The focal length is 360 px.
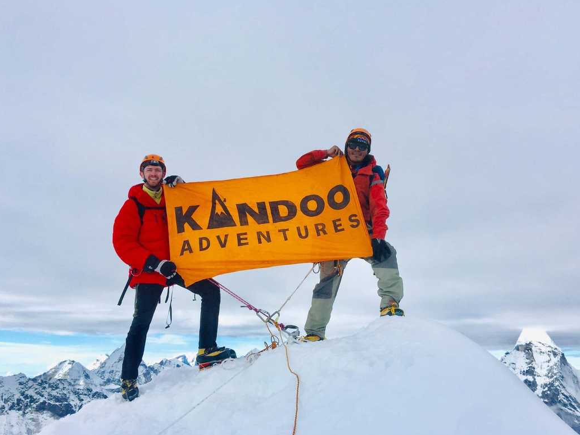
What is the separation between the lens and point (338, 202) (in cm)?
772

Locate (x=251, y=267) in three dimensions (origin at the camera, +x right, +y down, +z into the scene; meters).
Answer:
(-0.78, 1.01, 7.29)

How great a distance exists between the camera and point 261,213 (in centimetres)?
777

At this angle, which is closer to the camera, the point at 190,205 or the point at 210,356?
the point at 210,356

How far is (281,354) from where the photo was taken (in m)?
5.28

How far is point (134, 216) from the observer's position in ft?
22.1

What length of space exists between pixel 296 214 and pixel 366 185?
1.66 metres

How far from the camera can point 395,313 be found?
660cm

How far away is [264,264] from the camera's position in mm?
7339

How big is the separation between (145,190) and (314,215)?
3456mm

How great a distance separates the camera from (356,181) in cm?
789

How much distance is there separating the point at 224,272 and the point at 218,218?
1201 millimetres

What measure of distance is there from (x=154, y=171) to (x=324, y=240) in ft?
12.0

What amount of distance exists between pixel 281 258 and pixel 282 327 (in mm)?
1576

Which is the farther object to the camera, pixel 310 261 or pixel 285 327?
pixel 310 261

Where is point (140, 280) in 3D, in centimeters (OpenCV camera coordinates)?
(-264, 112, 644)

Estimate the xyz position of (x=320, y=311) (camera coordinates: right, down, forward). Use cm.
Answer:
(63, 194, 741)

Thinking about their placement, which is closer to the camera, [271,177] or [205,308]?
[205,308]

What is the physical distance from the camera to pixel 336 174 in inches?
313

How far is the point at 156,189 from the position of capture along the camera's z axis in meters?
7.39

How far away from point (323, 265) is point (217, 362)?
286 centimetres
